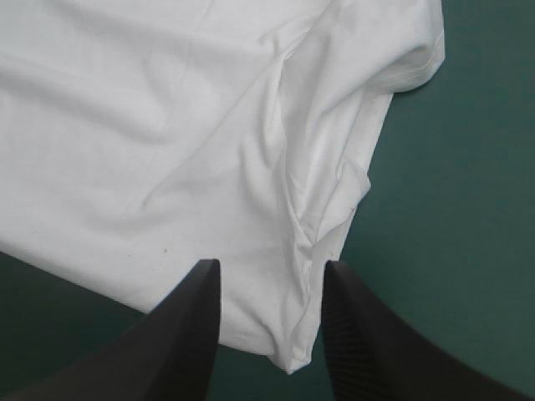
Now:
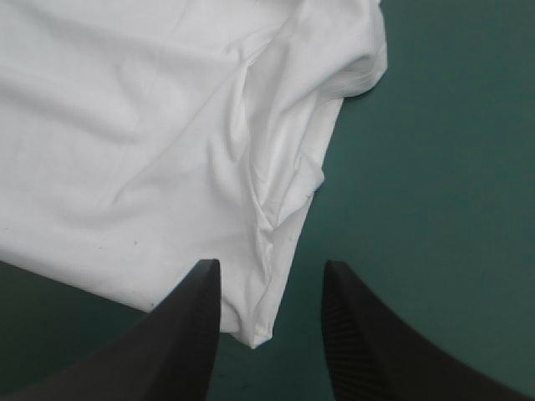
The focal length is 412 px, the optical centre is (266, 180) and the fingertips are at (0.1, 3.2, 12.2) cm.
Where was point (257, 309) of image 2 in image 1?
[294, 332]
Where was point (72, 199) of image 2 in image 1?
[99, 202]
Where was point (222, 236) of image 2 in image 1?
[256, 248]
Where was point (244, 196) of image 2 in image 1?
[279, 207]
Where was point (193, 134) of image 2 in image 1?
[225, 136]
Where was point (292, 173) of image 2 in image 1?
[334, 183]
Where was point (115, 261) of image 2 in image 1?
[145, 271]
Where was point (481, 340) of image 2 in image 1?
out of view
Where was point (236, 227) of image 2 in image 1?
[270, 240]
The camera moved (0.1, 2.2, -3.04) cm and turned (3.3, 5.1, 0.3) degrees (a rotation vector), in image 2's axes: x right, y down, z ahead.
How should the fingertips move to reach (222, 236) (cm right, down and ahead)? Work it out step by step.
Match in image 1: (256, 248)
Lens distortion: small
Corrected for the turn = (256, 248) rotated by (-3.3, -5.1, -0.3) degrees = (219, 273)
Disparity in y = 273 - 236 = 37 px
Pixels from centre = 273 - 180 = 93 px
Depth = (focal length · move down - pixels from centre · move ahead) / disparity = (412 · 2.2 - 93 · (-3.04)) / 37 = (906.4 - (-282.72)) / 37 = 1189.12 / 37 = 32.1 cm
Right of the camera = (x - centre x) · depth / focal length = (222 - 266) · 32.1 / 412 = -3.4 cm
Down from the camera = (y - centre y) · depth / focal length = (236 - 180) · 32.1 / 412 = 4.4 cm
Offset = (right, down, depth) - fingertips = (-3.4, 4.4, 32.1) - (0.1, 3.2, 12.2) = (-3.5, 1.2, 19.9) cm
Would closing now pinch that exact spot? no
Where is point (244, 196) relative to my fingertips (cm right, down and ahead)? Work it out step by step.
Match in image 1: (279, 207)
Lens distortion: small
Corrected for the turn = (279, 207) rotated by (-3.3, -5.1, -0.3) degrees = (242, 231)
Disparity in y = 231 - 196 = 35 px
Pixels from centre = 231 - 180 = 51 px
Depth = (focal length · move down - pixels from centre · move ahead) / disparity = (412 · 2.2 - 51 · (-3.04)) / 35 = (906.4 - (-155.04)) / 35 = 1061.44 / 35 = 30.3 cm
Right of the camera = (x - centre x) · depth / focal length = (244 - 266) · 30.3 / 412 = -1.6 cm
Down from the camera = (y - centre y) · depth / focal length = (196 - 180) · 30.3 / 412 = 1.2 cm
Offset = (right, down, depth) - fingertips = (-1.6, 1.2, 30.3) - (0.1, 3.2, 12.2) = (-1.7, -2.0, 18.1) cm
Would closing now pinch that exact spot? no
